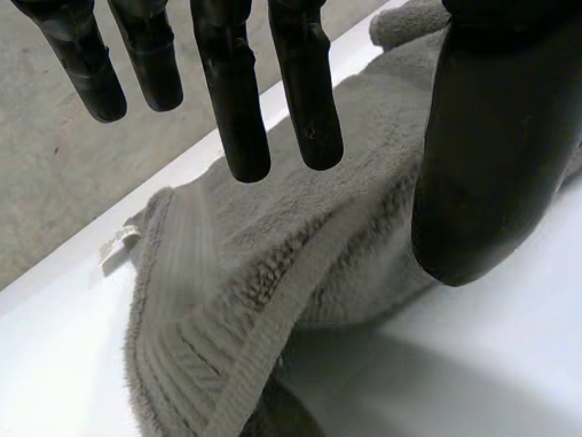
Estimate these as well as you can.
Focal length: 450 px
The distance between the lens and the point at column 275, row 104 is 0.647 m.
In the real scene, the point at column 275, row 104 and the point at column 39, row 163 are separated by 0.321 m, point to point.
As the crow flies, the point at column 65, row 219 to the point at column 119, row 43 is 0.247 m.
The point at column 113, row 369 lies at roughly 0.304 m from the camera.
